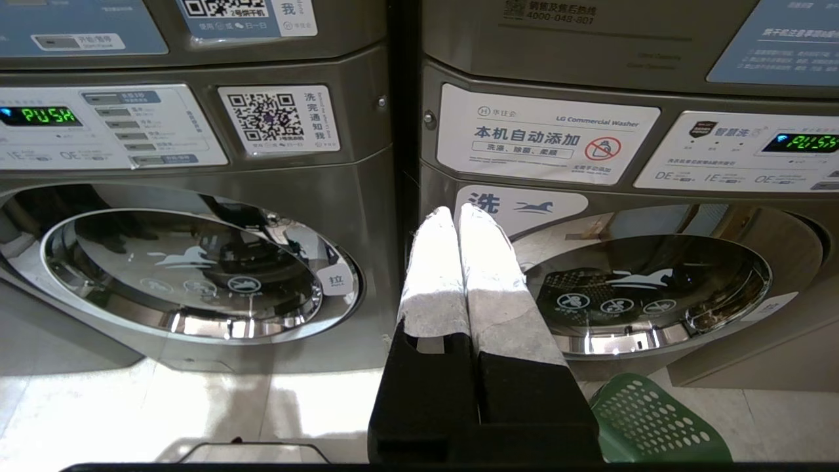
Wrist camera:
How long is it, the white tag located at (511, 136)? 18.9 cm
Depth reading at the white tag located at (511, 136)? 40.3 cm
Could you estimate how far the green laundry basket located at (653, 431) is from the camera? 97.5 cm
